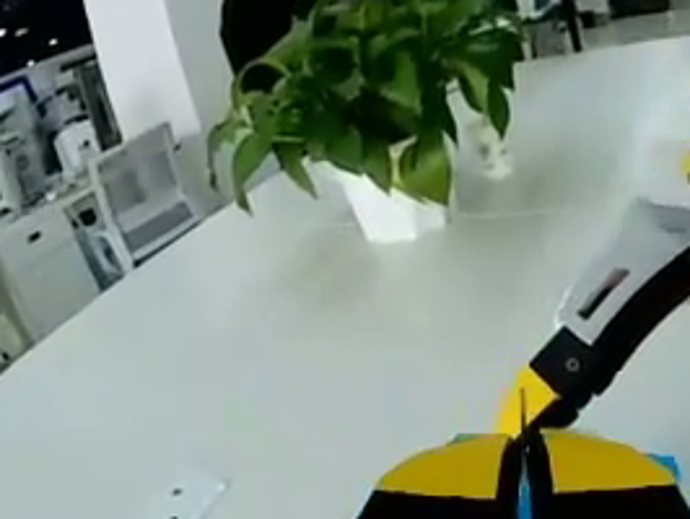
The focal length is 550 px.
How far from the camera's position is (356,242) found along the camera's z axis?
2.447ft

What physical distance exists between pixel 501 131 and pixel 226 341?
411mm

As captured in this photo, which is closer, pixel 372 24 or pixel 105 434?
pixel 105 434

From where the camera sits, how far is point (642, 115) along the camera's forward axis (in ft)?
2.622

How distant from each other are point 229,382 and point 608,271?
42.4 cm

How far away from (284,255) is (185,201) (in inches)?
74.51

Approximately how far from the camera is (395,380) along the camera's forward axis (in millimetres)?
448

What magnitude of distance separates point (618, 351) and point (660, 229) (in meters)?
0.052

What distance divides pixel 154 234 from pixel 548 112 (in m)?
1.962

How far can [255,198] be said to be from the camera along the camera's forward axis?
1157mm

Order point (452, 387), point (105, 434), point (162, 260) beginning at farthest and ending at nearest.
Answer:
point (162, 260) → point (105, 434) → point (452, 387)

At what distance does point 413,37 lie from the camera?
510mm

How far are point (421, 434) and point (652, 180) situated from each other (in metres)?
0.271

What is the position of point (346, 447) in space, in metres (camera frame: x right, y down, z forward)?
(-0.006, 0.140, 0.398)

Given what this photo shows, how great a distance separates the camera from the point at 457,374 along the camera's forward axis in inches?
16.67

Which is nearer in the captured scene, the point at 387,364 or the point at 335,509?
the point at 335,509

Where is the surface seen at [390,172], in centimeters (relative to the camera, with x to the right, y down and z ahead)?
(4.7, -9.0, 56.6)

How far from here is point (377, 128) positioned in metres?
0.564

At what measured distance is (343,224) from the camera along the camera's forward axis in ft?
2.716

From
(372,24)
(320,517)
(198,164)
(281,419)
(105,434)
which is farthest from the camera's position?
(198,164)

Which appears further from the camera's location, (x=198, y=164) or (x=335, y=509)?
(x=198, y=164)

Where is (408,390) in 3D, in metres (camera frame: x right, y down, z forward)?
(0.047, 0.105, 0.430)

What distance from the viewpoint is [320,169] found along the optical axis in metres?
1.159
